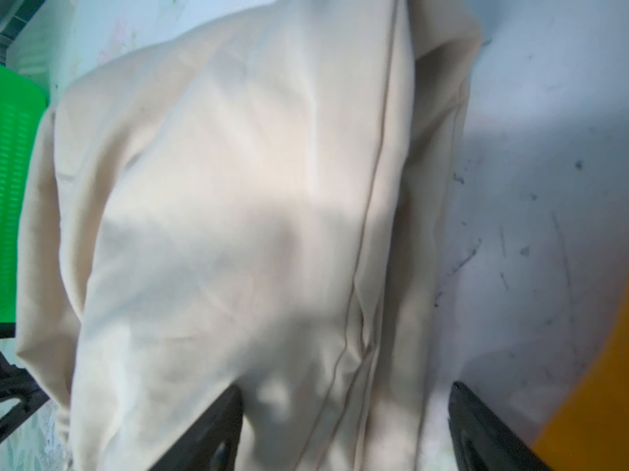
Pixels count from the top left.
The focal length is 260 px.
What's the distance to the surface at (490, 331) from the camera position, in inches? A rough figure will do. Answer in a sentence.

Measured from the camera, the surface at (490, 331) is 3 in away.

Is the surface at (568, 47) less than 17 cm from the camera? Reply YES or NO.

YES

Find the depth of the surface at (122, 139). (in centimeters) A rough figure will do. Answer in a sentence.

The surface at (122, 139) sits 15 cm from the camera.

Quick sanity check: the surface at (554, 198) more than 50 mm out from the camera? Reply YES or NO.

YES

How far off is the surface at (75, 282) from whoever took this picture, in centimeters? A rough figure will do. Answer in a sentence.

From the viewpoint of this photo, the surface at (75, 282) is 18 cm away.

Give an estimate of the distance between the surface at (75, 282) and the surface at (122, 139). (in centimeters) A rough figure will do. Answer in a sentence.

From the surface at (75, 282) to the surface at (122, 139) it is 9 cm.

